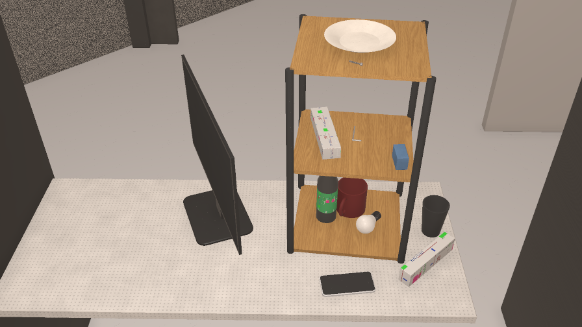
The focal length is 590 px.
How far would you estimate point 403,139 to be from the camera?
1574 millimetres

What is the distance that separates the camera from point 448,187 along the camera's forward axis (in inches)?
113.01

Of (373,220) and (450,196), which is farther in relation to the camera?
(450,196)

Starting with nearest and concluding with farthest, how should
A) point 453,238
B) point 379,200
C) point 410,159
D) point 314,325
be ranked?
1. point 410,159
2. point 453,238
3. point 379,200
4. point 314,325

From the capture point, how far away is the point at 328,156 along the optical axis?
4.934 ft

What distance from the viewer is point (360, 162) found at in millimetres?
1498

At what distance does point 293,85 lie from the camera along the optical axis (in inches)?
51.84

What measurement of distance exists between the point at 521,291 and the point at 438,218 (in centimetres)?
68.3

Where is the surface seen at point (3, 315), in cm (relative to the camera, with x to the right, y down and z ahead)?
(-74.3, 39.4, 152.1)

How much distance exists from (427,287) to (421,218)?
0.871ft

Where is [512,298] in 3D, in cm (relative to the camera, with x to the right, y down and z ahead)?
(82.1, 49.9, 217.8)

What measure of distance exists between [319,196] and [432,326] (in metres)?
0.895

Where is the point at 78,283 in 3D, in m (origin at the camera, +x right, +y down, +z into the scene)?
(-0.568, 0.322, 1.573)

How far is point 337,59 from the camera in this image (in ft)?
4.371

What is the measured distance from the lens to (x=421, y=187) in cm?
187.5

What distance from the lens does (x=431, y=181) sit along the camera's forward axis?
9.543ft

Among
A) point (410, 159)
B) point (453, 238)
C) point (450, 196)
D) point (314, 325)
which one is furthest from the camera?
point (450, 196)

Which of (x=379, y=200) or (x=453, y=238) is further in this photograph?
(x=379, y=200)

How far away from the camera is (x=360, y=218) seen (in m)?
1.680

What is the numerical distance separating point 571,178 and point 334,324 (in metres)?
1.023

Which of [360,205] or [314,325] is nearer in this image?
[360,205]

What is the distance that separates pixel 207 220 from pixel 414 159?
26.23 inches

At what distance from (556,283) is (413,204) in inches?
25.86
